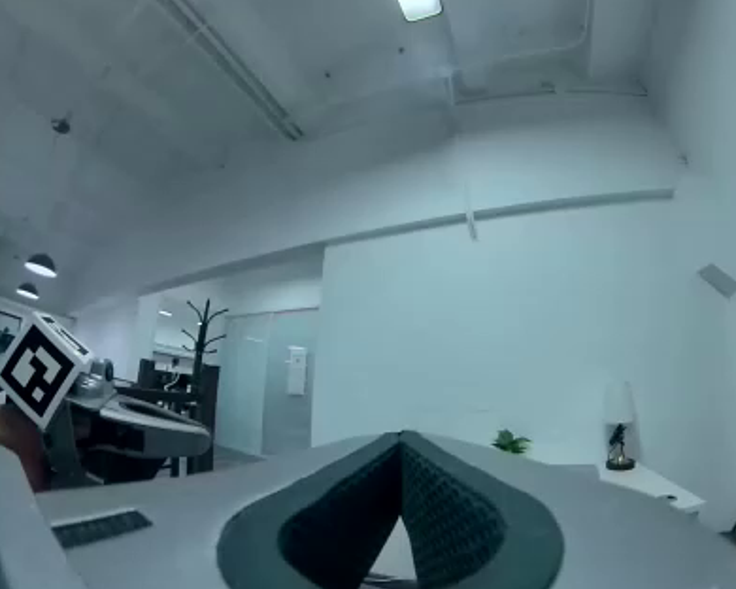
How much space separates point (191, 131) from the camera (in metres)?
2.673

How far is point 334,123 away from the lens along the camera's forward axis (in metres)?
2.339

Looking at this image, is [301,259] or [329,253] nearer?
[329,253]

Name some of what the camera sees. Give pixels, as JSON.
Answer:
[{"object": "desk", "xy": [653, 480]}]

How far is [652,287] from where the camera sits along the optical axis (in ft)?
3.383

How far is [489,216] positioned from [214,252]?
2.426 meters

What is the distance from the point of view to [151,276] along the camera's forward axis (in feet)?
10.318

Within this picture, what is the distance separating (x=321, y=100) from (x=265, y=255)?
1.422 m

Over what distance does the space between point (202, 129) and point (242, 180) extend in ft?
2.514

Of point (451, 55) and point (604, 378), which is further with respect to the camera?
point (451, 55)

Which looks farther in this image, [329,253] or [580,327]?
[329,253]

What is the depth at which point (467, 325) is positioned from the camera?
142.7cm

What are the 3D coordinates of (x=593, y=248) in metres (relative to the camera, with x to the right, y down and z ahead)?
(1.186, -0.250, 1.227)

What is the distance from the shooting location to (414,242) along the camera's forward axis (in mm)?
1717

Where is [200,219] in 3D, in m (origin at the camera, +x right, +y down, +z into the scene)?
(-1.860, -0.815, 2.930)

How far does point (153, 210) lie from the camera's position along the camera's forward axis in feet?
12.252

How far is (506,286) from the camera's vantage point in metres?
1.393

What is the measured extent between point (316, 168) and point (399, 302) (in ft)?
4.654
